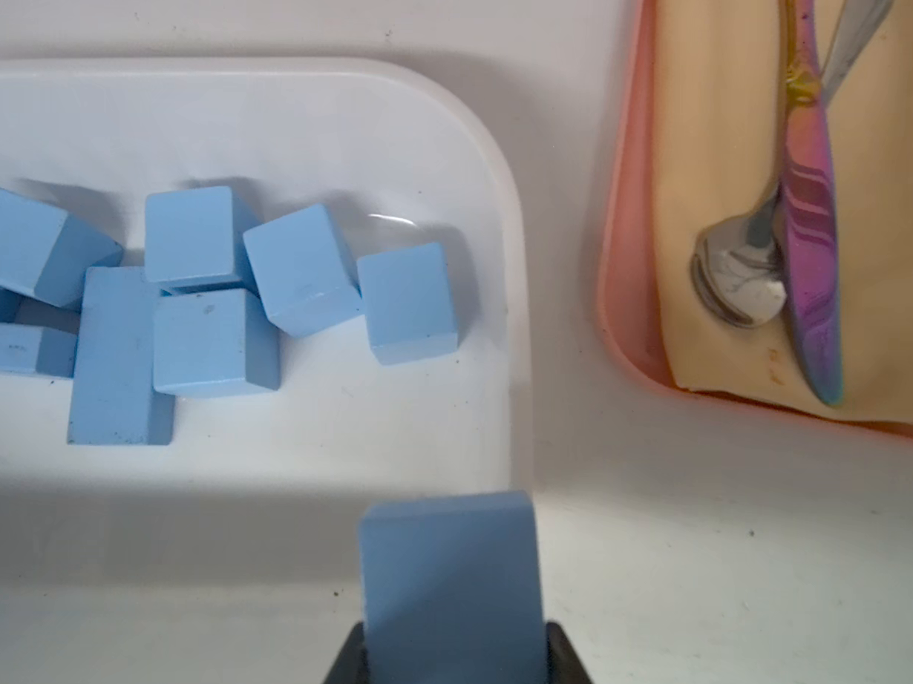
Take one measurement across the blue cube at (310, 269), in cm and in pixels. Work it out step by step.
Physical span ≈ 3.3 cm
Edges: (258, 290), (350, 254)
Span in the image = √((350 - 258)² + (290 - 254)²) = 99 px
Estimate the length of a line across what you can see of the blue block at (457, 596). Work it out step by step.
Physical span ≈ 3.0 cm
Edges: (363, 605), (539, 589)
Span in the image = √((539 - 363)² + (605 - 589)²) = 177 px
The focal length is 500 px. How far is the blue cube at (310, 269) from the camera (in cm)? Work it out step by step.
Depth = focal length × physical span / span in the image = 500 × 3.3 / 99 = 16.7 cm
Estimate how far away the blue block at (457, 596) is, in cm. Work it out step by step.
Depth = focal length × physical span / span in the image = 500 × 3.0 / 177 = 8.5 cm
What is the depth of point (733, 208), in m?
0.20
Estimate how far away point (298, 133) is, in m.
0.16
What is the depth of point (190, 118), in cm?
15.5
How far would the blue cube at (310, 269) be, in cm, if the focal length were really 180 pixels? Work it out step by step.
Depth = focal length × physical span / span in the image = 180 × 3.3 / 99 = 6.0 cm
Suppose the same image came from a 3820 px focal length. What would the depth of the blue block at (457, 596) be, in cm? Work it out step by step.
Depth = focal length × physical span / span in the image = 3820 × 3.0 / 177 = 64.7 cm
